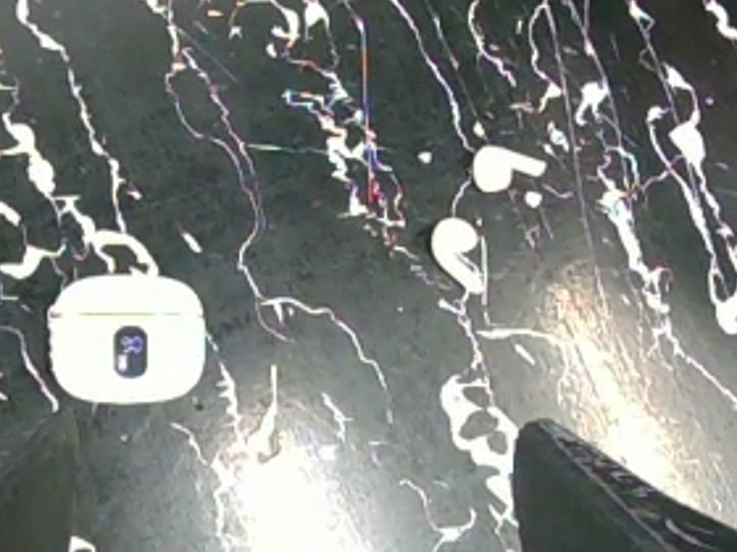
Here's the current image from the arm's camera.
> From the camera's point of view, which is nearer: the point at (96, 64) or the point at (677, 80)? Tell me briefly.
The point at (96, 64), it seems.
> From the camera's point of view, which is nearer: the point at (138, 319) or the point at (659, 466)? Tell me briefly.
The point at (138, 319), it seems.
> If I'm looking through this camera, how far away is the point at (225, 130)? Tell me briefly.
The depth is 40.1 centimetres.
> Is the point at (280, 119) more than 28 centimetres from where the picture was taken? Answer yes or no.
yes
> i need the depth for the point at (646, 72)
Tell me briefly.
It's 45.8 centimetres away.
> Judging from the image, how far is the point at (677, 80) from the point at (646, 72)? Tell me briefly.
Estimated: 1.6 centimetres.
